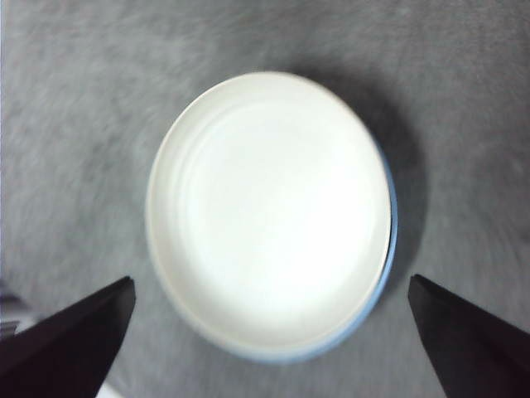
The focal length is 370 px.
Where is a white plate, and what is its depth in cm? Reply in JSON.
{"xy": [267, 211], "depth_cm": 28.7}
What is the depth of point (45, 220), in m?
0.47
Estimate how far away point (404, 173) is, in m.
0.24
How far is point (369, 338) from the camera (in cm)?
24.7
